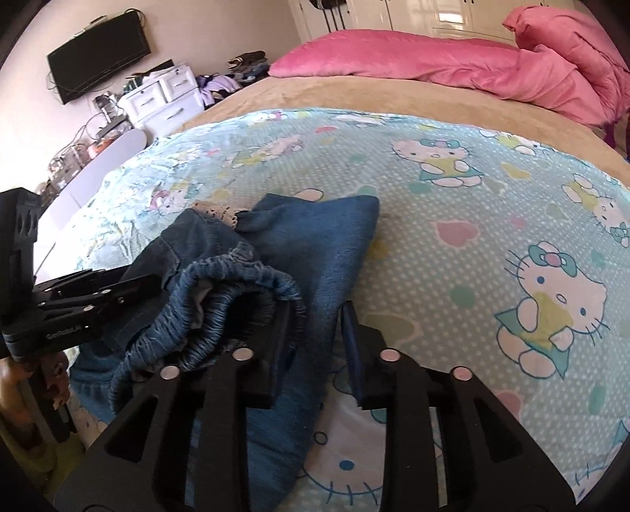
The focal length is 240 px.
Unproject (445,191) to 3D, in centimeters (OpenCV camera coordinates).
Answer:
(11.7, -5.4, 19.1)

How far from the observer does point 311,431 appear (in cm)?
9.5

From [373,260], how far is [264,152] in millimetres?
259

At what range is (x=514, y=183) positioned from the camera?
0.576 ft

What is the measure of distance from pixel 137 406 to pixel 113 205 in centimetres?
57.0

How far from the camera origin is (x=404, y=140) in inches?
10.49

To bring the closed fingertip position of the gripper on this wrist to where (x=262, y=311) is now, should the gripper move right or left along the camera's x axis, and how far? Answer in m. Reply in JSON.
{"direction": "left", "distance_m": 0.028}

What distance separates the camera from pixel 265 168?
295mm

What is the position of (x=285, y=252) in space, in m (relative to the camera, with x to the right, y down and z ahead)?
(-0.019, 0.000, 0.154)

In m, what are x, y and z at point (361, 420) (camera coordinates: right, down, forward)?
(0.023, 0.082, 0.096)

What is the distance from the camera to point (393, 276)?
151mm

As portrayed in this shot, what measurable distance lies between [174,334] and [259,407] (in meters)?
0.063

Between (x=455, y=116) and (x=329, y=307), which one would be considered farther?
(x=455, y=116)

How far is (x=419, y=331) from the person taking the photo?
122 millimetres

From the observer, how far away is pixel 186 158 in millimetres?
426

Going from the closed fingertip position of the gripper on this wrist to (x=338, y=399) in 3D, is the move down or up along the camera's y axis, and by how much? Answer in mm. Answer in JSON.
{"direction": "down", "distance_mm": 38}

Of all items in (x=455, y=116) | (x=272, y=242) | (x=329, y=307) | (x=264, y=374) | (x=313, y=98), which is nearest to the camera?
(x=264, y=374)

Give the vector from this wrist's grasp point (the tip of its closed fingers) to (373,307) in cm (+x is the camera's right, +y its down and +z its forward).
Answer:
(3.4, -0.3, 1.0)

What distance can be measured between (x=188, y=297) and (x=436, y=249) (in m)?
0.155

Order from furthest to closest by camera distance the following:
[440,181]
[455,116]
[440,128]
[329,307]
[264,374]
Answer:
[455,116]
[440,128]
[440,181]
[329,307]
[264,374]

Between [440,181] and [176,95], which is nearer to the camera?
[440,181]

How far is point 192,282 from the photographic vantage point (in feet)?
0.338

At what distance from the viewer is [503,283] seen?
0.404 feet

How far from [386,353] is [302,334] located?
0.158ft

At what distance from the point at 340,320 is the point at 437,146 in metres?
0.243

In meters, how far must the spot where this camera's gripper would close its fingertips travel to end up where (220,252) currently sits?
0.071

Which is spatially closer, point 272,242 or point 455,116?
point 272,242
